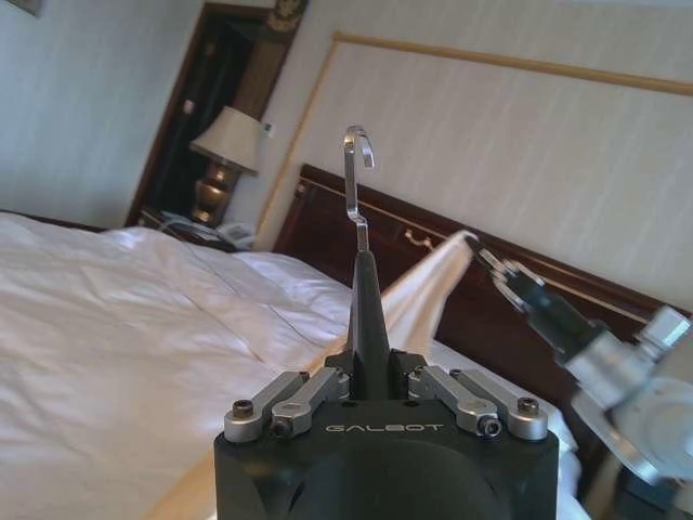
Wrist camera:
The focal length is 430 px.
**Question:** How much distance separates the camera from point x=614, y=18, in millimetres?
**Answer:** 1789mm.

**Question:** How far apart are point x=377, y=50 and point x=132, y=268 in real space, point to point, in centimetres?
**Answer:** 182.4cm.

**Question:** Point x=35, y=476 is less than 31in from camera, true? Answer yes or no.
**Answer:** Yes.

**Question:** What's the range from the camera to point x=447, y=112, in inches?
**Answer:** 84.2in.

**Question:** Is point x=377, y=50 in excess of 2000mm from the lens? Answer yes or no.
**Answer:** Yes.

